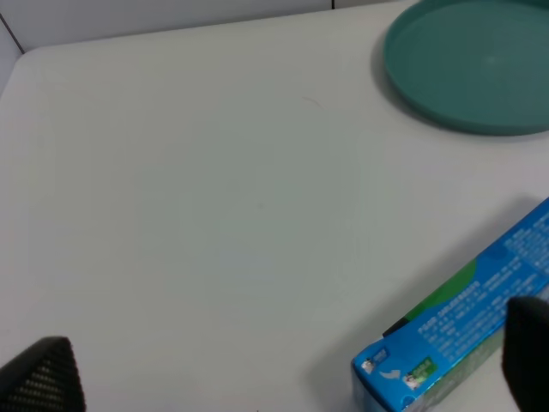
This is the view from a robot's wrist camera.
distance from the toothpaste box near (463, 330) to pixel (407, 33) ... 40.1 centimetres
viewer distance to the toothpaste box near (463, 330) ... 32.6 centimetres
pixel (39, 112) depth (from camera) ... 60.3 centimetres
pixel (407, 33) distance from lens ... 61.4 centimetres
